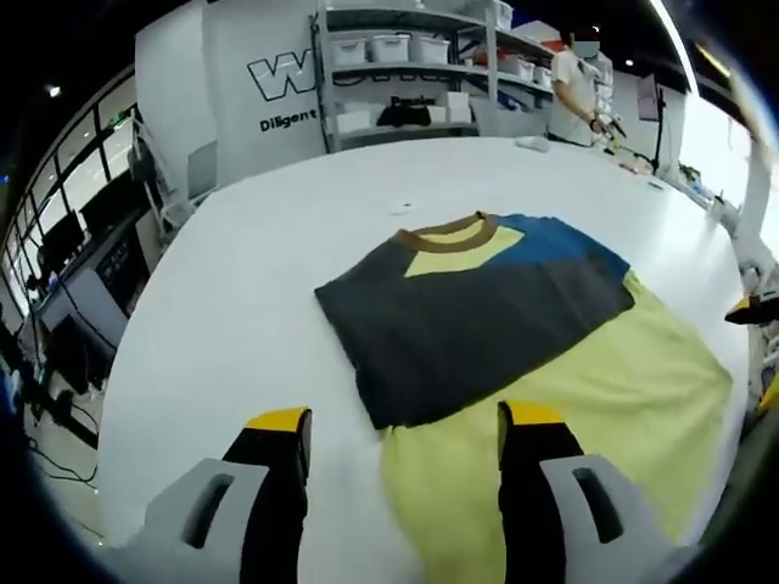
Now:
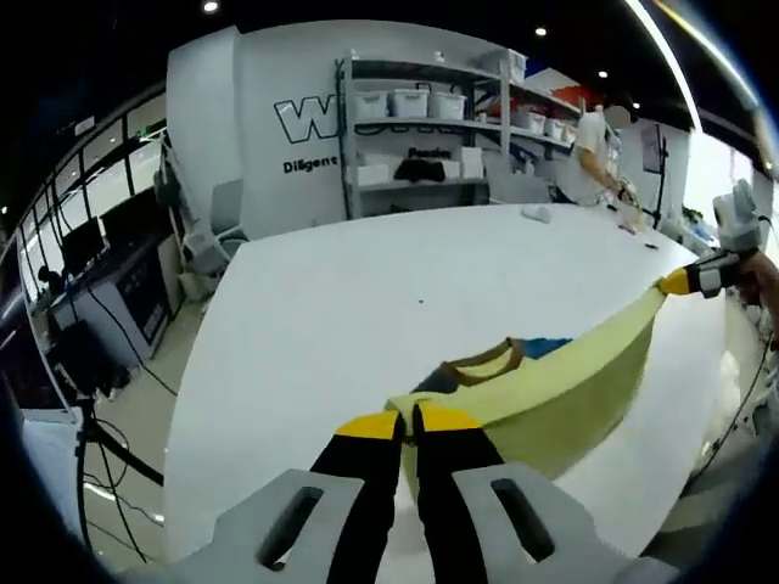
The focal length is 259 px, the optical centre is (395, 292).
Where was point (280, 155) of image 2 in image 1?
[256, 114]
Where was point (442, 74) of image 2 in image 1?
[424, 22]
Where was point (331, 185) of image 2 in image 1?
[311, 138]
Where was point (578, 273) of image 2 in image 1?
[588, 192]
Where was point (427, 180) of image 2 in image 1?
[412, 125]
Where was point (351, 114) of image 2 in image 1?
[328, 65]
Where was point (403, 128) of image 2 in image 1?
[384, 76]
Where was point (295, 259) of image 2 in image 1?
[262, 192]
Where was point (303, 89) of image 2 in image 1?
[277, 46]
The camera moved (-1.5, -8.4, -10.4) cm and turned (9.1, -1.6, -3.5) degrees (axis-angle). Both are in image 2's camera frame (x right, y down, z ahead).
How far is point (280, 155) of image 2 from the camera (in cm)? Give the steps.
Same point in image 1: (256, 114)
Lens distortion: too large to triangulate
Estimated depth ≈ 202.2 cm
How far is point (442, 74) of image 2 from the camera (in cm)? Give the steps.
Same point in image 1: (424, 22)
Lens distortion: too large to triangulate
Estimated depth ≈ 184.2 cm
